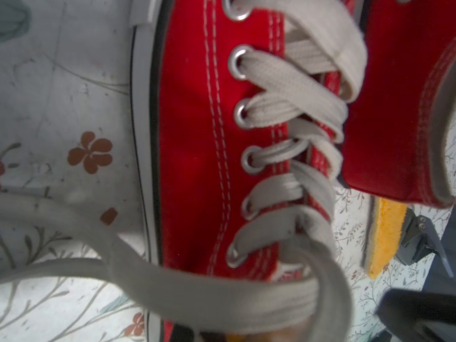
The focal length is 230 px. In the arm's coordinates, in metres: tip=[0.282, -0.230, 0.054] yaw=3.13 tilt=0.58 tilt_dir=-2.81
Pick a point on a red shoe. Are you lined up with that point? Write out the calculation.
Red shoe: at (443, 11)
Spot straight below the gripper: (157, 252)
Gap right in the image ≈ 0.117 m
Gap up in the image ≈ 0.109 m
Image right, in the arm's axes = (cos(yaw), sin(yaw)) = (cos(3.13), sin(3.13)) = (-1.000, 0.012)
Image up, in the arm's axes = (-sin(yaw), cos(yaw)) = (-0.012, -1.000)
Move = gap right × image right + gap up × image up = 0.117 × (-1.000, 0.012) + 0.109 × (-0.012, -1.000) = (-0.118, -0.108) m
New position = tip + move = (0.282, -0.230) + (-0.118, -0.108) = (0.164, -0.338) m
Distance to move = √((-0.118)² + (-0.108)²) = 0.160 m
Lined up (within 0.02 m)? 0.160 ≥ 0.02, so no
